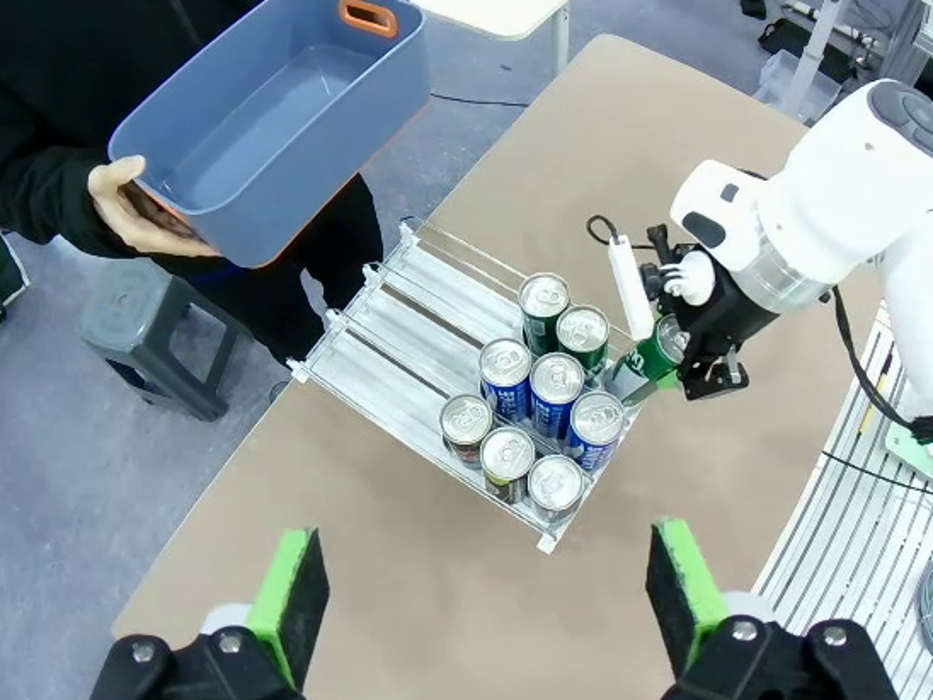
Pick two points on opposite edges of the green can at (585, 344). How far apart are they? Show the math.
Physical span ≈ 4.6 cm
Opposite edges: (559, 342), (606, 346)
Span in the image = √((606 - 559)² + (346 - 342)²) = 47 px
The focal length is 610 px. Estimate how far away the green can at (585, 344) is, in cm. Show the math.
Depth = focal length × physical span / span in the image = 610 × 4.6 / 47 = 59.7 cm
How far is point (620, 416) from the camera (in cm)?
55.5
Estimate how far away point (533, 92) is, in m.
2.11
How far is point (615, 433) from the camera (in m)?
0.55
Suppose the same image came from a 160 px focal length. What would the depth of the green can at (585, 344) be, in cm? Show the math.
Depth = focal length × physical span / span in the image = 160 × 4.6 / 47 = 15.7 cm
